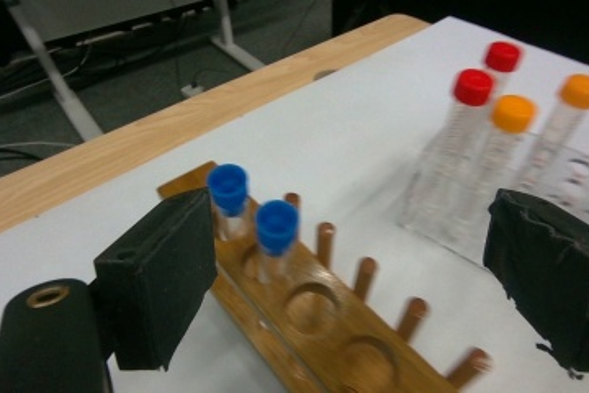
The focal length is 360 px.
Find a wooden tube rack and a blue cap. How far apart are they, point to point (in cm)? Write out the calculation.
Wooden tube rack: at (332, 349), depth ≈ 13.5 cm
Blue cap: at (277, 213), depth ≈ 13.3 cm
Offset in the image plane ≈ 5.6 cm
Depth offset = 13.5 − 13.3 = 0.2 cm
Distance = √(offset in the image plane² + depth offset²) = √(5.6² + 0.2²) = 5.6 cm
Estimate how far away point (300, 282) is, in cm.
15.4
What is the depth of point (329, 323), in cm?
14.4
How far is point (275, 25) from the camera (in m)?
2.014
